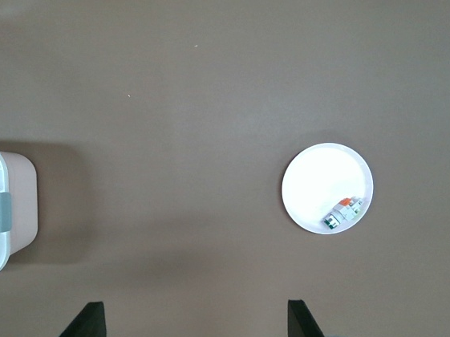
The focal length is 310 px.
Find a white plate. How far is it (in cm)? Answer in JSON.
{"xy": [328, 172], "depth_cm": 63.7}
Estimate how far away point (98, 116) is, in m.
0.63
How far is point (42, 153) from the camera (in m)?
0.64
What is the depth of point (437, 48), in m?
0.61
